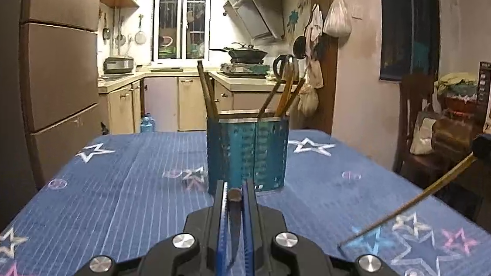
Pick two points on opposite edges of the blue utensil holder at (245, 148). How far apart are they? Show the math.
True size ≈ 14.1 cm
Edges: (207, 153), (286, 151)
Size in pixels = √((286 - 207)² + (153 - 151)²) = 79 px
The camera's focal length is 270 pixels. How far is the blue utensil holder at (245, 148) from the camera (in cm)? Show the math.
Distance = focal length × true size / size in pixels = 270 × 14.1 / 79 = 48.2 cm
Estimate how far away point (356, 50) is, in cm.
148.5
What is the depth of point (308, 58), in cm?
157.6
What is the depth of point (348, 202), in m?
0.435
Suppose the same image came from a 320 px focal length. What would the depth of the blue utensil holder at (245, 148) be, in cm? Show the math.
Distance = focal length × true size / size in pixels = 320 × 14.1 / 79 = 57.1 cm
